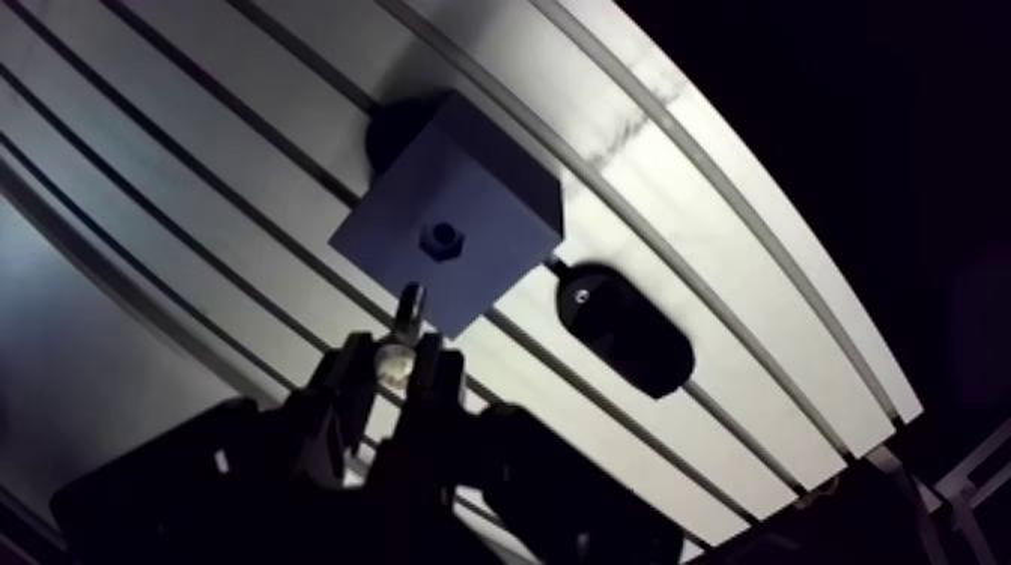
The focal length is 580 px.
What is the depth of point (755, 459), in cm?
39.4
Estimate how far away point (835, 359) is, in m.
0.34
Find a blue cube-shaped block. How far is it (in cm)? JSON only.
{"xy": [450, 229], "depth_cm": 24.9}
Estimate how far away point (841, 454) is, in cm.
39.3
